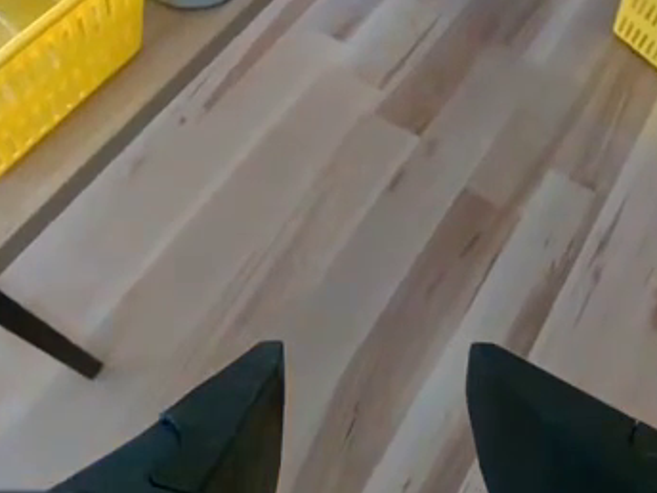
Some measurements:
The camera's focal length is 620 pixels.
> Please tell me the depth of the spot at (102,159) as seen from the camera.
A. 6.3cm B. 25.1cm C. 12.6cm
B
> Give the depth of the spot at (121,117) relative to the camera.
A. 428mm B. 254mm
B
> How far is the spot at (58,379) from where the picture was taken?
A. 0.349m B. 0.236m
A
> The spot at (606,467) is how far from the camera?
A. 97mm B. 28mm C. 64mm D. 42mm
C
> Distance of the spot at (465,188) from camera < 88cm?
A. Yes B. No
A
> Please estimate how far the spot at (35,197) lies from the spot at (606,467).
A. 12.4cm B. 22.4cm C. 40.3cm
B
